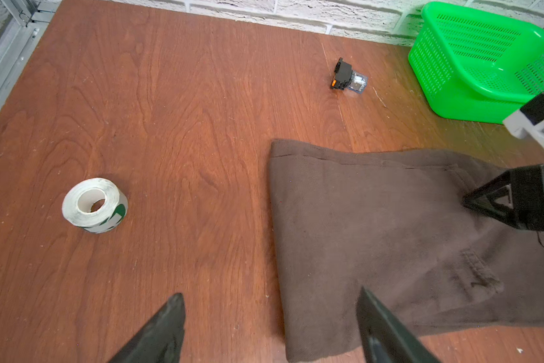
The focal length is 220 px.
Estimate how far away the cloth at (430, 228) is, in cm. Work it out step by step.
Real span ≈ 26.9 cm
Edges: (422, 149), (441, 331)
Apparent span = √((441 − 422)² + (331 − 149)²) = 183 px
Distance = focal length × real span ÷ apparent span = 220 × 26.9 ÷ 183 = 32.3 cm
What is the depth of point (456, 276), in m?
0.297
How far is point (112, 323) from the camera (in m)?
0.220
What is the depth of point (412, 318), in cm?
27.0
